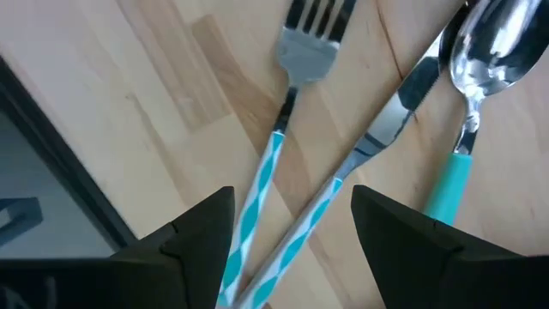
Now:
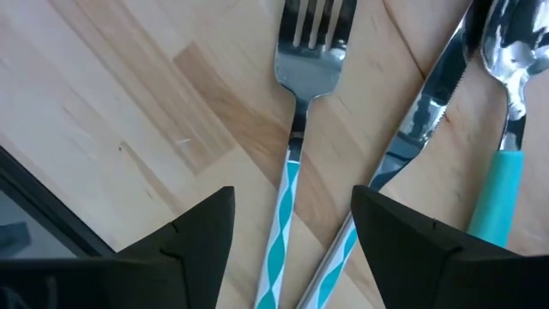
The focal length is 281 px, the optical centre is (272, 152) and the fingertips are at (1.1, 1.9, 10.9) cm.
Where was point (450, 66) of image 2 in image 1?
[425, 73]
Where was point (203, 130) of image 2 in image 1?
[205, 93]
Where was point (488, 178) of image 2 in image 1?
[442, 176]
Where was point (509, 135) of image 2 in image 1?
[463, 146]
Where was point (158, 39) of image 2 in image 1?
[179, 4]
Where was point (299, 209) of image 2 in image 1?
[277, 180]
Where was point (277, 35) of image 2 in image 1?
[284, 19]
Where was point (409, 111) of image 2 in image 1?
[385, 107]
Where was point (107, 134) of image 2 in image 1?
[119, 84]
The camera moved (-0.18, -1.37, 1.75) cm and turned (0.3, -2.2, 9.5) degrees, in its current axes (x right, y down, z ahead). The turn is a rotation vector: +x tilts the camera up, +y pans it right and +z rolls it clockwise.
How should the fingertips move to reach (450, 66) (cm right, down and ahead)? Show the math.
In image 1: (425, 73)
Lens distortion: small
With the camera's turn undone = (425, 73) rotated by (-0.3, 2.2, -9.5) degrees = (423, 47)
Parallax in x = 423 - 450 = -27 px
Pixels from centre = 423 - 272 = 151 px
Depth = (focal length * move right - pixels from centre * move ahead) / parallax = (281 * (-0.18) - 151 * 1.75) / (-27) = (-50.58 - 264.25) / (-27) = -314.83 / (-27) = 11.7 cm
Right of the camera = (x - centre x) * depth / focal length = (450 - 272) * 11.7 / 281 = 7.4 cm
Down from the camera = (y - centre y) * depth / focal length = (66 - 152) * 11.7 / 281 = -3.6 cm
Offset = (right, down, depth) - fingertips = (7.4, -3.6, 11.7) - (1.1, 1.9, 10.9) = (6.3, -5.5, 0.8) cm
Would closing now pinch that exact spot? no
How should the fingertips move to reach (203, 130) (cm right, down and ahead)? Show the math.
In image 1: (205, 93)
Lens distortion: small
With the camera's turn undone = (205, 93) rotated by (-0.3, 2.2, -9.5) degrees = (208, 106)
Parallax in y = 106 - 130 = -24 px
Pixels from centre = 106 - 152 = -46 px
Depth = (focal length * move down - pixels from centre * move ahead) / parallax = (281 * (-1.37) - (-46) * 1.75) / (-24) = (-384.97 - (-80.5)) / (-24) = -304.47 / (-24) = 12.7 cm
Right of the camera = (x - centre x) * depth / focal length = (203 - 272) * 12.7 / 281 = -3.1 cm
Down from the camera = (y - centre y) * depth / focal length = (130 - 152) * 12.7 / 281 = -1.0 cm
Offset = (right, down, depth) - fingertips = (-3.1, -1.0, 12.7) - (1.1, 1.9, 10.9) = (-4.2, -2.9, 1.8) cm
Would closing now pinch that exact spot? no
